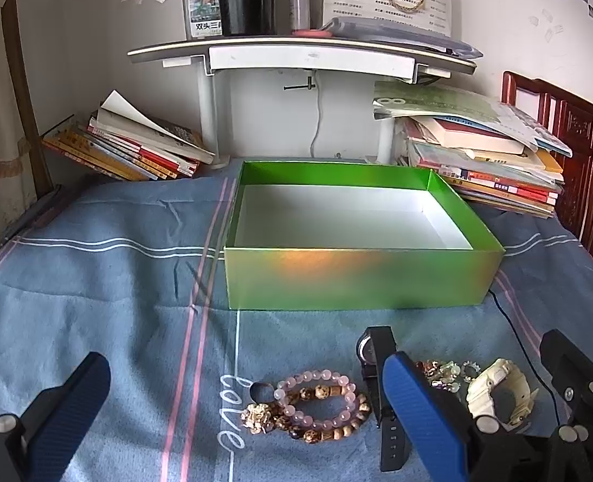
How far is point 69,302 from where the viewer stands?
295mm

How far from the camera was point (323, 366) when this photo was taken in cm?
26.1

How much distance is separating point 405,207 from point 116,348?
41.9 centimetres

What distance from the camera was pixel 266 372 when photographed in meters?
0.25

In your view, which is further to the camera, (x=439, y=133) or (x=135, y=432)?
(x=439, y=133)

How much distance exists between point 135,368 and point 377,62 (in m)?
0.41

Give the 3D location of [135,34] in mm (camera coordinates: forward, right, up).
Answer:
(516, -301, 422)

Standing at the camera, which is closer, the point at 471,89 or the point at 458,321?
the point at 458,321

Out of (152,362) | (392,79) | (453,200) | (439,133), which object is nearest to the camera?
(152,362)

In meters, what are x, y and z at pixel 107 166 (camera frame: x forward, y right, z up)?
(0.518, -0.334, 0.139)

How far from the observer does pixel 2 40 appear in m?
0.29

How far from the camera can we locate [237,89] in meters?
0.61

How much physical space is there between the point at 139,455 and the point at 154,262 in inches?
9.24

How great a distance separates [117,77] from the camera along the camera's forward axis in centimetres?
55.9

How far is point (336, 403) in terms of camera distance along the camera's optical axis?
0.23 metres

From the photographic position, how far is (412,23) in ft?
1.50

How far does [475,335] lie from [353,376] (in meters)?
0.14
